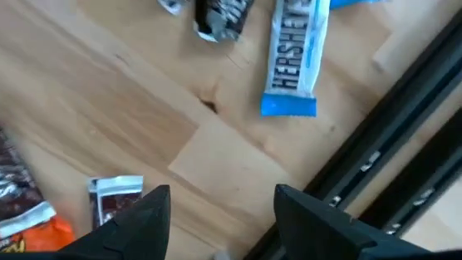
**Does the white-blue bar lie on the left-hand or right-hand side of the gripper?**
right

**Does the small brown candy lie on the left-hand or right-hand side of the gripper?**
left

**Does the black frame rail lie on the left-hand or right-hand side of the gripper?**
right

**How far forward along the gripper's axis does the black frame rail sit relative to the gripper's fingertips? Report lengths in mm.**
66 millimeters

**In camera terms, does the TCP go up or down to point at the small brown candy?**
down

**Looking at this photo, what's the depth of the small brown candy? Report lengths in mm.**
163 millimeters

